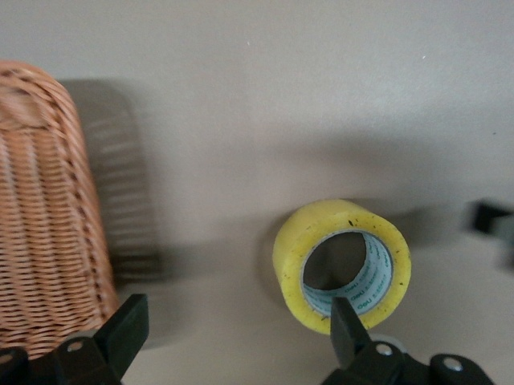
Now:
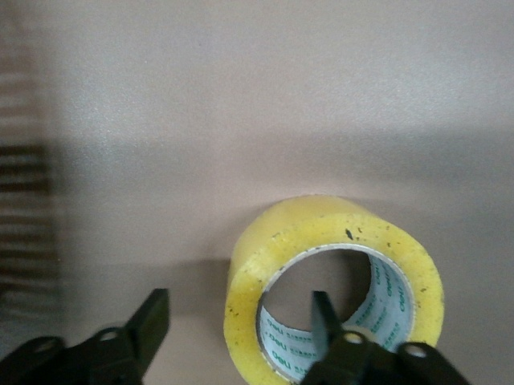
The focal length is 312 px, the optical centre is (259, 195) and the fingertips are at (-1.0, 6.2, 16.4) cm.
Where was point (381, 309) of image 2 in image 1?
[375, 268]
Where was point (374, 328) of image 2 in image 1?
[371, 280]
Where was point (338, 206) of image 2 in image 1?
[342, 206]
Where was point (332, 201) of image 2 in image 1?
[337, 203]
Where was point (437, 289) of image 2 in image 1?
[405, 250]
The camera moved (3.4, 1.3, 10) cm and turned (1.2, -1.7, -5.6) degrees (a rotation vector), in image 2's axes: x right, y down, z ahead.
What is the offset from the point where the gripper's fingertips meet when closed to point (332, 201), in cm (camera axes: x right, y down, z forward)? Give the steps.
Match in image 1: (337, 203)
Lens distortion: small, but the point shifts too little to triangulate reliably
Depth ≈ 16.8 cm
Right of the camera = (x - centre x) × depth / focal length = (332 - 259) × 16.8 / 312 = 3.9 cm
Down from the camera = (y - centre y) × depth / focal length = (201 - 195) × 16.8 / 312 = 0.3 cm
Offset = (right, down, depth) - fingertips = (3.9, 0.3, 16.8) - (-1.0, 6.2, 16.4) = (4.9, -5.9, 0.4) cm
Between the fingers? no
